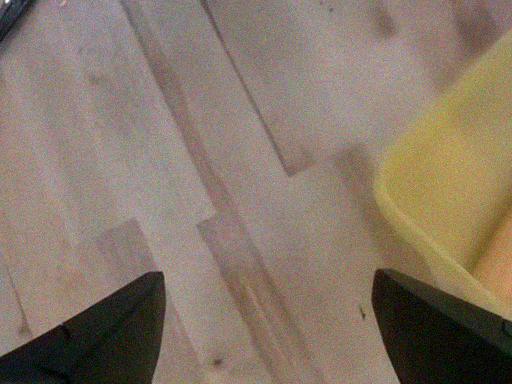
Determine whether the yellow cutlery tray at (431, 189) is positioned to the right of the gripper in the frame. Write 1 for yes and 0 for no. 1
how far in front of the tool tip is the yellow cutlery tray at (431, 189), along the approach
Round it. 11 cm.
